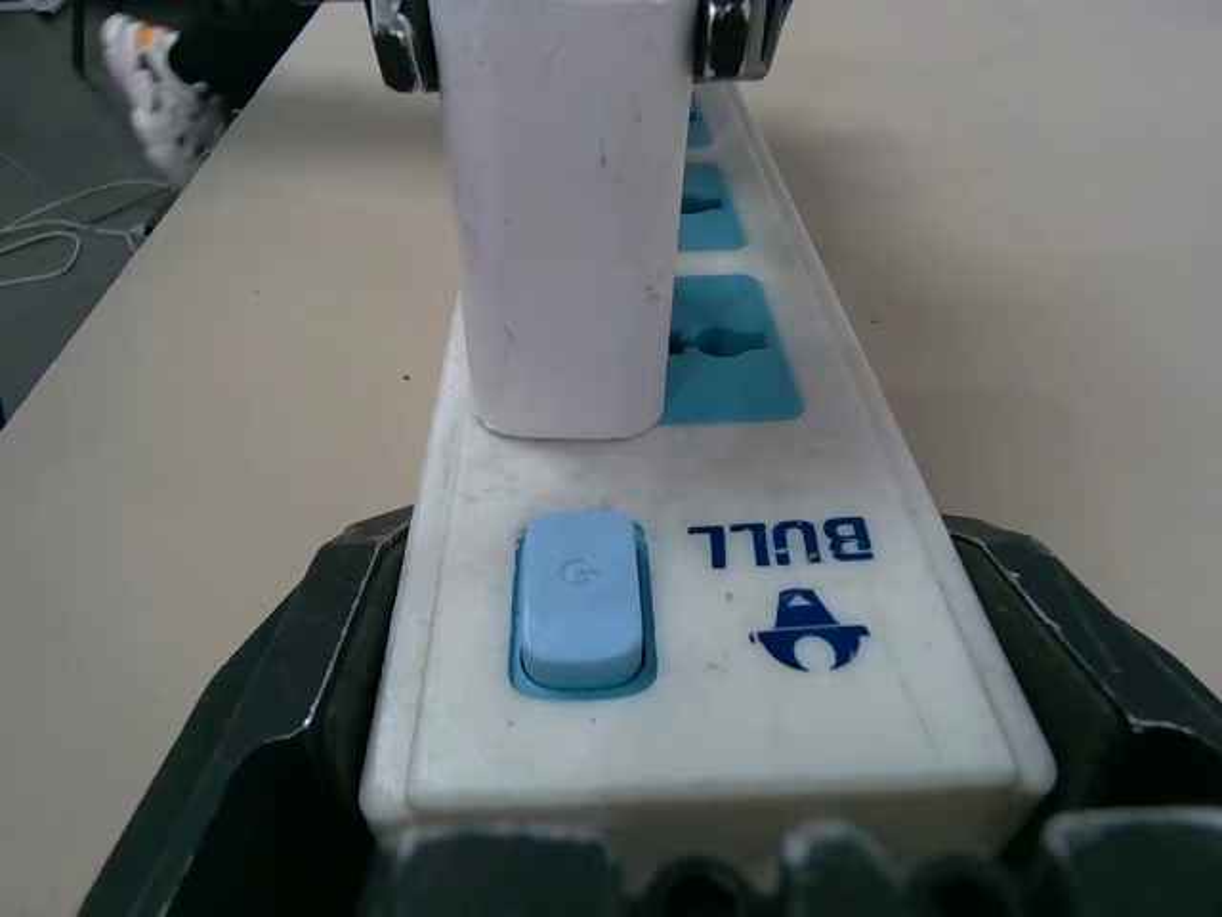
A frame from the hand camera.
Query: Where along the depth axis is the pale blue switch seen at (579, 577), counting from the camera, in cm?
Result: 6.9 cm
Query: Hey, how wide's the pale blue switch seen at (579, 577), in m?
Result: 0.011 m
